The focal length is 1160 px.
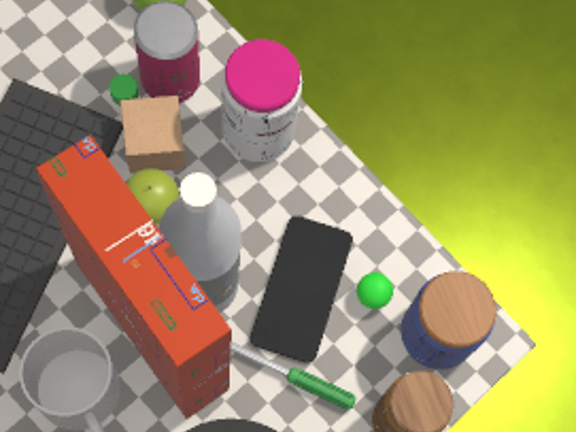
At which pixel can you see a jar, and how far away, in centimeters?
(413, 411), 110.5 centimeters

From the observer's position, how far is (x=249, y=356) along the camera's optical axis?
1.23 m

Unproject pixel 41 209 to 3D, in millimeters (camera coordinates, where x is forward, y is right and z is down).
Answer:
(1260, -262, -6)

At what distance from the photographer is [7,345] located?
47.84 inches

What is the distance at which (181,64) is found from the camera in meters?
1.23

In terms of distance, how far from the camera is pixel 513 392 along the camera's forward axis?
2.04 m

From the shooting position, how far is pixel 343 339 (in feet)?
4.11

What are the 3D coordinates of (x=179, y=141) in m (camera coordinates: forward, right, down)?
(1.252, -0.114, -0.078)

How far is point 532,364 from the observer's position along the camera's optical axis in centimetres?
205.3

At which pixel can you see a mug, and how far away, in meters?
[71,379], 1.218 meters

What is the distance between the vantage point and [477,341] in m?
1.14

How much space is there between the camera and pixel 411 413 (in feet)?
3.62
